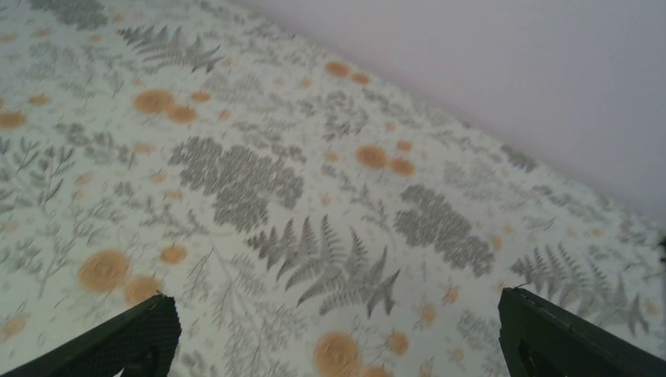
Who's closer to the camera, point [432, 294] or point [419, 20]?
point [432, 294]
Estimate the distance from the camera to point [141, 348]. Measure in cm. Roughly is fine.
8 centimetres
How much further from the camera does point [367, 99] appear to be than point [150, 258], in cm? Roughly is fine.
19 centimetres
How far does point [607, 105] lie from the point of view of this shot, in cm? Roughly is fine.
40 centimetres
what is distance of point [270, 336] to the camera
Measure in cm. Roughly is fine.
28 centimetres
How far off is point [367, 99] from point [432, 294], in cm? Roughly is fine.
29 centimetres
What is the Euclidean distance between point [419, 20] and point [270, 336], in cm? Roughly is fine.
43 centimetres
